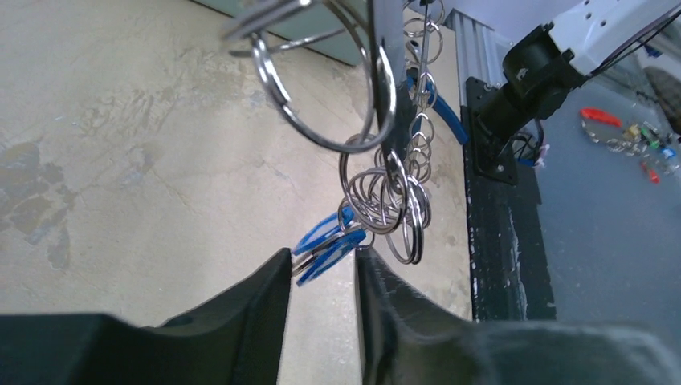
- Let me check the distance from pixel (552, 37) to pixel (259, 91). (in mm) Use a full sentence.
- The 3D distance between pixel (552, 37) and pixel (259, 91) comes to 344 millimetres.
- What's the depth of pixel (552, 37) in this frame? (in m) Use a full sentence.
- Pixel (552, 37) lies at roughly 0.394 metres from the camera.
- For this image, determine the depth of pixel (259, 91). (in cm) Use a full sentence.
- The depth of pixel (259, 91) is 40.0 centimetres.
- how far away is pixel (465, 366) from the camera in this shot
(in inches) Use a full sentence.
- In this image, the depth of pixel (465, 366) is roughly 1.6 inches.
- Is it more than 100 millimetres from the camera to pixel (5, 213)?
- yep
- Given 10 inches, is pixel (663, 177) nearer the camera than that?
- nope
